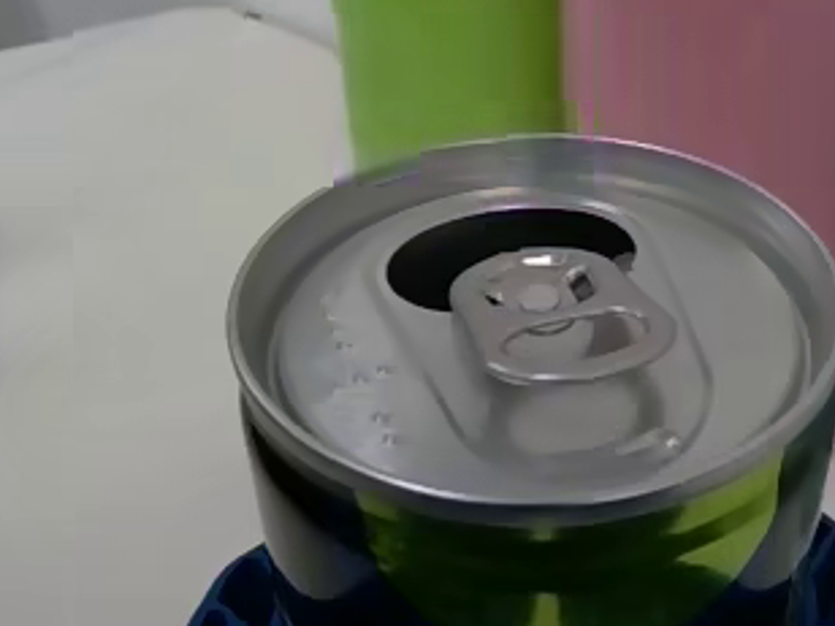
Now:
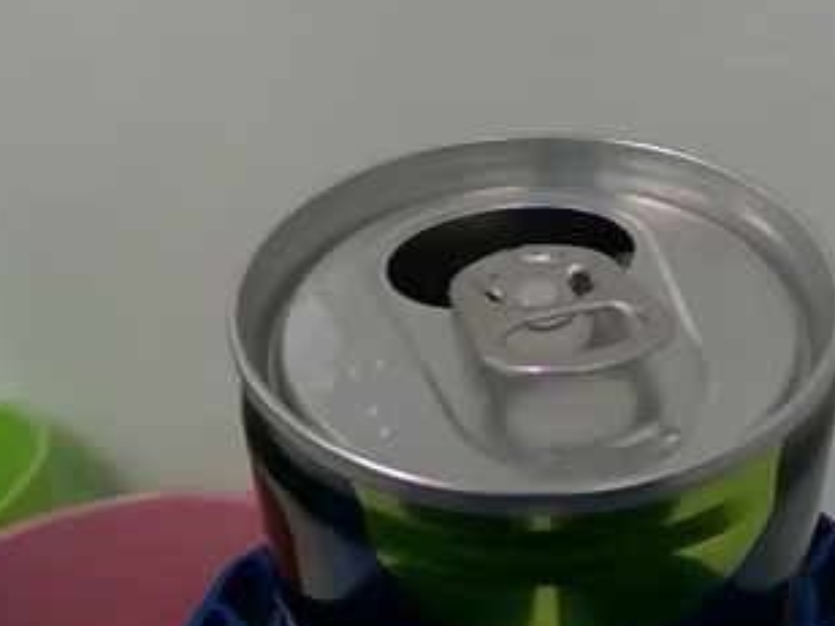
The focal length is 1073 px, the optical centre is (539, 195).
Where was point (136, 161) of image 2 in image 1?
out of view
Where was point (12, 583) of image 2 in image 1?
out of view
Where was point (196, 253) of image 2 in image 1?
out of view
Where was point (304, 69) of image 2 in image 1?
out of view
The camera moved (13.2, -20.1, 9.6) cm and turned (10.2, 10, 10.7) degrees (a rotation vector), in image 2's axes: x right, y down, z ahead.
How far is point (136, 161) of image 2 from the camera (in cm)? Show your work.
Same point in image 1: out of view, so can't triangulate
Depth ≈ 36.0 cm
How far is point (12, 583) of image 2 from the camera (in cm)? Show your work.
Same point in image 1: out of view, so can't triangulate
Depth ≈ 34.7 cm
